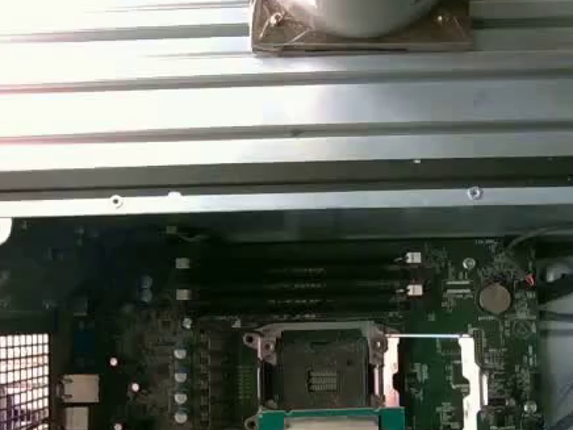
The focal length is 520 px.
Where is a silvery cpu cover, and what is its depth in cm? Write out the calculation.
Position in the image: (318, 1)
Edge pixels: (251, 2), (467, 2)
Size in the image = 467 - 251 = 216 px
True size ≈ 15.3 cm
Distance = focal length × true size / size in the image = 520 × 15.3 / 216 = 36.8 cm
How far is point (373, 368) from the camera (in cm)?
33.6
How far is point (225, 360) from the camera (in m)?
0.342
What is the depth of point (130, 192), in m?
0.202
